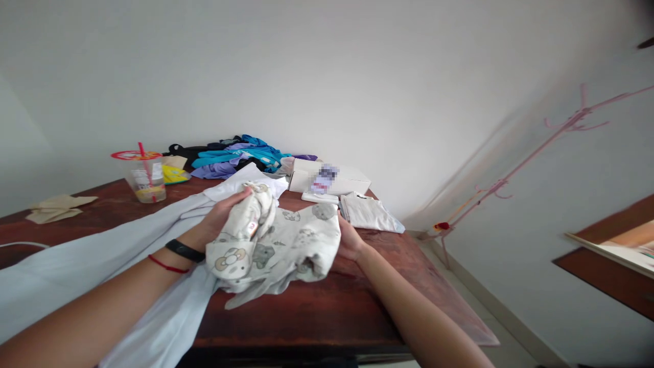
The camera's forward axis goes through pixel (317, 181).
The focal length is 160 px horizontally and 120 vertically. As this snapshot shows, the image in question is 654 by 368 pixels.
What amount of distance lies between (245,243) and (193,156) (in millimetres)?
663

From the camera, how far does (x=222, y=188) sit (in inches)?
20.26

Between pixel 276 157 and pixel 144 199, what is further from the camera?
pixel 276 157

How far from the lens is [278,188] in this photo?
544mm

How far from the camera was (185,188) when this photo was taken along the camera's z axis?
56.1cm

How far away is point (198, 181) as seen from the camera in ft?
2.008

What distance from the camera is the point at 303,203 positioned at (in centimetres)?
60.9

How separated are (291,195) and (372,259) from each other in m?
0.414

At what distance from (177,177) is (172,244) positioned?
1.480 feet

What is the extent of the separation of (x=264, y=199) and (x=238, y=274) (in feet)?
0.512

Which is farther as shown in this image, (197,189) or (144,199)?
(197,189)

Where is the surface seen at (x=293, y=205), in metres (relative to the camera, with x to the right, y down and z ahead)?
(-0.087, 0.116, 0.581)

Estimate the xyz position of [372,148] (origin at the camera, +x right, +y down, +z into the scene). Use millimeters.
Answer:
(406, -318, 1142)

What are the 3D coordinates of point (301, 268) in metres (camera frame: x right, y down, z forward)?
(-0.025, 0.185, 0.256)

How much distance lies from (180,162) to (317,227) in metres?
0.634

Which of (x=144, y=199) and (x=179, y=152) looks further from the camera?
(x=179, y=152)

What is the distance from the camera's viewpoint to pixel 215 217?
27.8 cm

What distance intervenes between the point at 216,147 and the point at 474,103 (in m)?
1.581

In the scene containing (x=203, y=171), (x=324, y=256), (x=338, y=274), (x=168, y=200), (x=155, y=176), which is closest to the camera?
(x=324, y=256)

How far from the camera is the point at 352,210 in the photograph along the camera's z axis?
1.824 ft

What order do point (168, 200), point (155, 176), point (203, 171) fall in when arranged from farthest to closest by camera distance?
point (203, 171) > point (168, 200) > point (155, 176)

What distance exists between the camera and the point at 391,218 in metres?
0.520

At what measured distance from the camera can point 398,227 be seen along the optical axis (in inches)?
20.98
